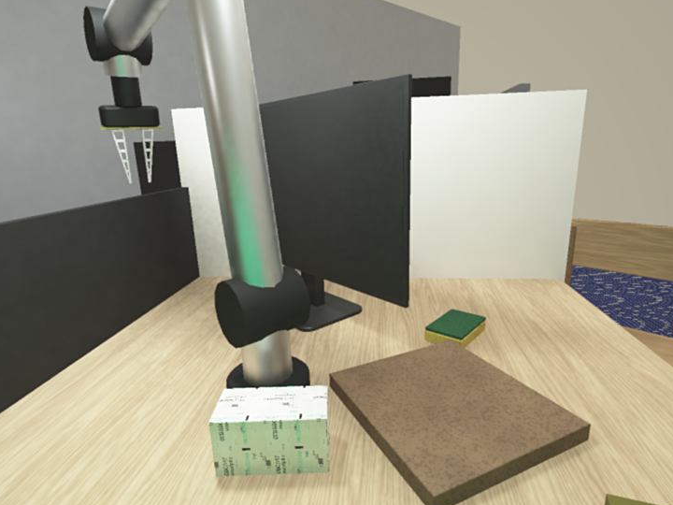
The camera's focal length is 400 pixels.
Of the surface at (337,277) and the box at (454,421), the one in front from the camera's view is the box at (454,421).
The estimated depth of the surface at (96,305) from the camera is 78.2 cm.
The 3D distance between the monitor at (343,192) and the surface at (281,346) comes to 32.2 cm.
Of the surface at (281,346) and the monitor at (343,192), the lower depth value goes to the surface at (281,346).
